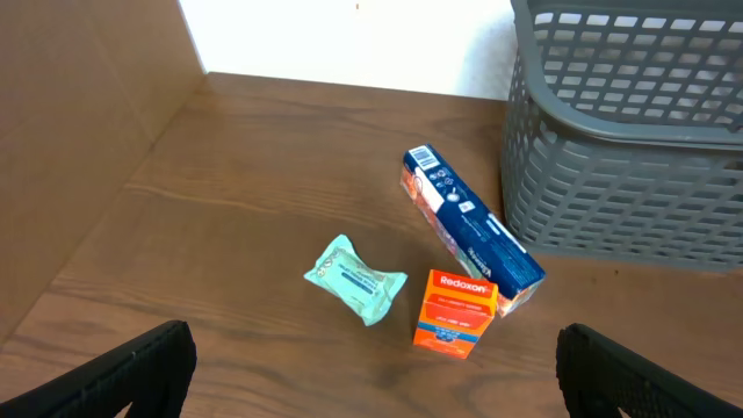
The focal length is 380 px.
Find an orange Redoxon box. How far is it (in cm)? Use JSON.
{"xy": [460, 300], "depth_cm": 36.5}
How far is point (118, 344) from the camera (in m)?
0.487
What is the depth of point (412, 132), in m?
0.715
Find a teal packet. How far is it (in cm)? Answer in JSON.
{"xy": [367, 288], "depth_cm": 48.7}
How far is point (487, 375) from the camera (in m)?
0.458
